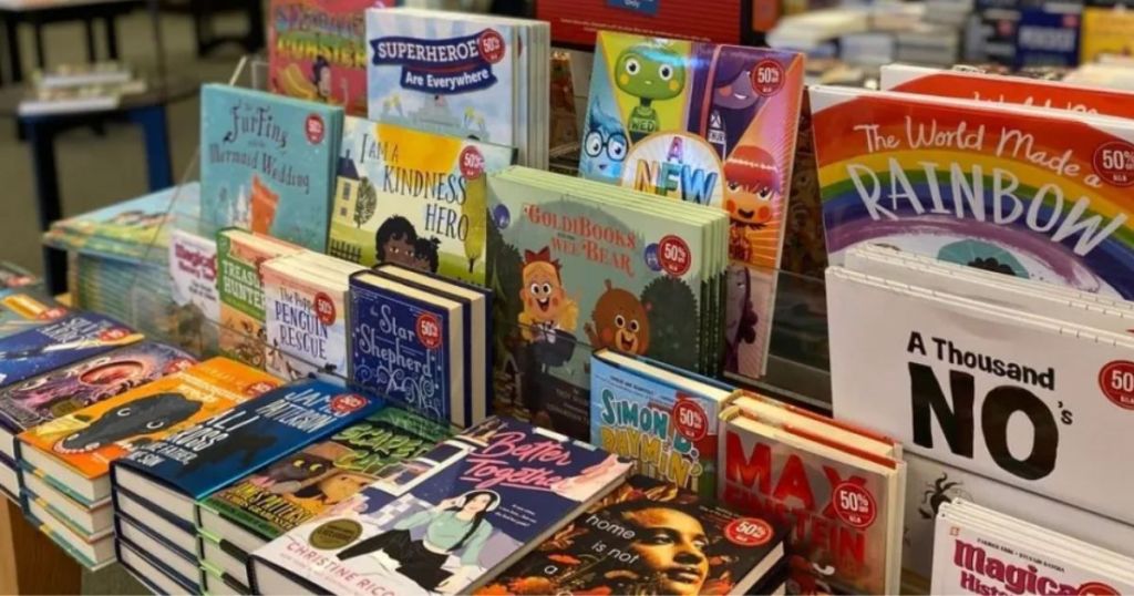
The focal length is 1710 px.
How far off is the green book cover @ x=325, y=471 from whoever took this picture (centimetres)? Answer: ~139 centimetres.
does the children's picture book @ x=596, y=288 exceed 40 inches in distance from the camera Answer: Yep.
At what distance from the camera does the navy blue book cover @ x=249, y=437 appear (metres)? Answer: ~1.44 metres.
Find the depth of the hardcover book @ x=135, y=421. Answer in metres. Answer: ~1.49 metres.
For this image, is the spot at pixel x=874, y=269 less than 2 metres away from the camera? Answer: Yep.
